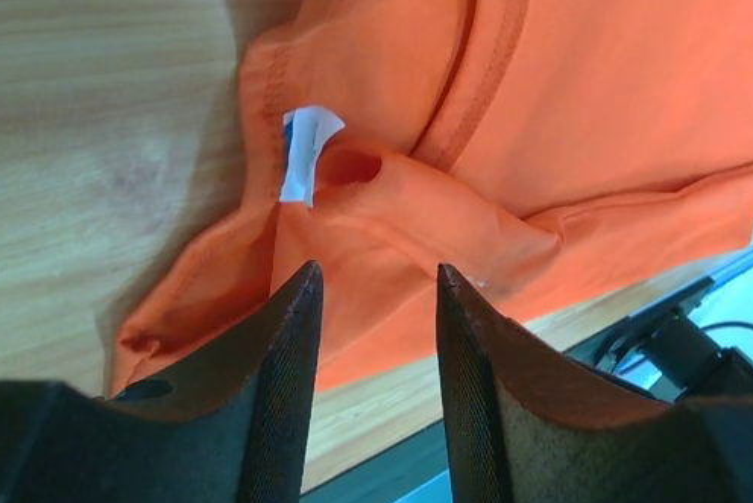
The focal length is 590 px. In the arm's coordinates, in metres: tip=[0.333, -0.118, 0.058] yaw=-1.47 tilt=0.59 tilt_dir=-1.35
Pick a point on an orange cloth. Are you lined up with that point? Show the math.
Orange cloth: at (579, 40)
Spot straight below the gripper: (315, 201)
Error right in the image ≈ 0.119 m
Error up in the image ≈ 0.006 m
Image right, in the arm's axes = (cos(yaw), sin(yaw)) = (cos(-1.47), sin(-1.47)) = (0.101, -0.995)
Image up, in the arm's axes = (-sin(yaw), cos(yaw)) = (0.995, 0.101)
Move = error right × image right + error up × image up = 0.119 × (0.101, -0.995) + 0.006 × (0.995, 0.101) = (0.018, -0.118) m
Target = tip + move = (0.333, -0.118) + (0.018, -0.118) = (0.351, -0.236) m
Distance to move = √(0.018² + (-0.118)²) = 0.119 m
Lined up (within 0.02 m)? 0.119 ≥ 0.02, so no
